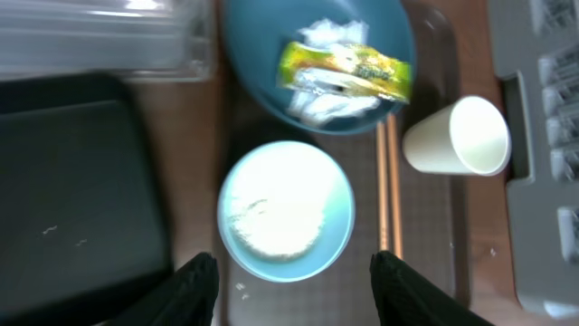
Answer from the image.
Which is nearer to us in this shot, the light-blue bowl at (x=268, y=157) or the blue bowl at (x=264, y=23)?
The light-blue bowl is the nearer one.
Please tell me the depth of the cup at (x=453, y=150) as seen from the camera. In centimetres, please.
That's 26.8 centimetres.
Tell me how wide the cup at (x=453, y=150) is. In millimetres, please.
Roughly 71 millimetres.
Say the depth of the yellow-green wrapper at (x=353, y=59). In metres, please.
Roughly 0.292 metres.
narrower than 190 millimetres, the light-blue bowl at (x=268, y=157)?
Yep.
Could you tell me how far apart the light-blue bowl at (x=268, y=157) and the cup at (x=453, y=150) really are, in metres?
That's roughly 0.170 metres.
